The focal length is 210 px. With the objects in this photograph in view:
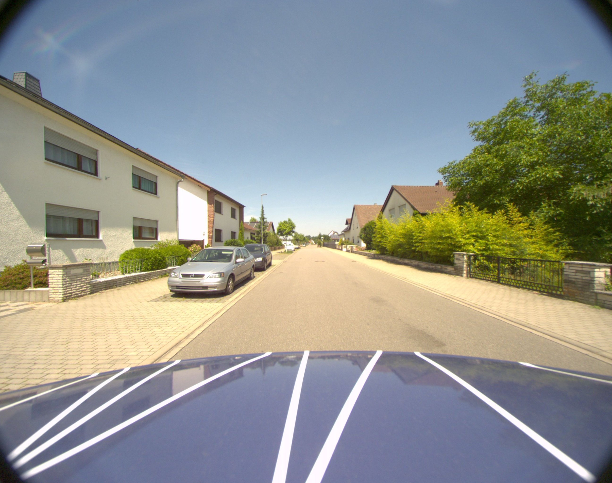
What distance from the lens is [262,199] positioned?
29.0m

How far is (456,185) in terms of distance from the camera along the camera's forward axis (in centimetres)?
1541

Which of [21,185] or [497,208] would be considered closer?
[21,185]

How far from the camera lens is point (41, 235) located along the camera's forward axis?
302 inches

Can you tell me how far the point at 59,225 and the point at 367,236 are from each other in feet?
99.3

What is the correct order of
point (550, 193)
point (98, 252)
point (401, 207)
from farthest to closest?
point (401, 207) → point (550, 193) → point (98, 252)

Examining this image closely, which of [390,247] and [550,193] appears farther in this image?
[390,247]

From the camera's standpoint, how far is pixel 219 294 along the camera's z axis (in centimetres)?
593

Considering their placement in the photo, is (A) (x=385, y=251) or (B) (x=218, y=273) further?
(A) (x=385, y=251)

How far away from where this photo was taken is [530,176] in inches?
431

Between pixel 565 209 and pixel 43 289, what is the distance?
2147cm

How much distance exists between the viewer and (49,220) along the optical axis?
822 cm

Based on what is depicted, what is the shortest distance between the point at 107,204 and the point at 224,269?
8185mm

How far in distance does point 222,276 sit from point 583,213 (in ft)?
49.3

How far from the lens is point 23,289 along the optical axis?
5851mm

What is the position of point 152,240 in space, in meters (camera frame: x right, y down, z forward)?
(-9.50, -0.21, 13.24)

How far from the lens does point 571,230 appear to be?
10669 mm

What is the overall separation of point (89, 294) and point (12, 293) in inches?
64.1

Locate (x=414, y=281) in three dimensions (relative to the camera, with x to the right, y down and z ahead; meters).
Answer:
(4.63, 1.60, 9.23)

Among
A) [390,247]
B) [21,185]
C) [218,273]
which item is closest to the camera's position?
[218,273]

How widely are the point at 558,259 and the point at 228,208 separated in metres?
25.8

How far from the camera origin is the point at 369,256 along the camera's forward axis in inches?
858

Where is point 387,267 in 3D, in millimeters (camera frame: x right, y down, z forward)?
(5196, 1535, 13926)
